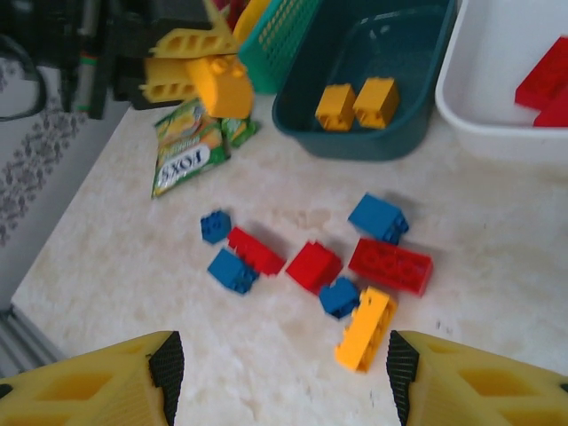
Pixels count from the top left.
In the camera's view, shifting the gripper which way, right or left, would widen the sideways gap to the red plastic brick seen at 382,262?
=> left
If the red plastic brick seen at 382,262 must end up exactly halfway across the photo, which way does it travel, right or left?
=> left
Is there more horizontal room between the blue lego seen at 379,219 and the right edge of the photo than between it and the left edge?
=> no
